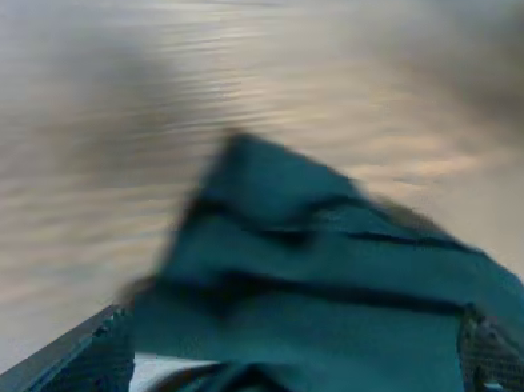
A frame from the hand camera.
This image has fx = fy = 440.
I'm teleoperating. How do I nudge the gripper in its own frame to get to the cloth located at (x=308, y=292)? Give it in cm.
Measured from the fingertips in the gripper's frame, the cloth located at (x=308, y=292) lies 1.3 centimeters right, 10.2 centimeters down and 12.5 centimeters forward.
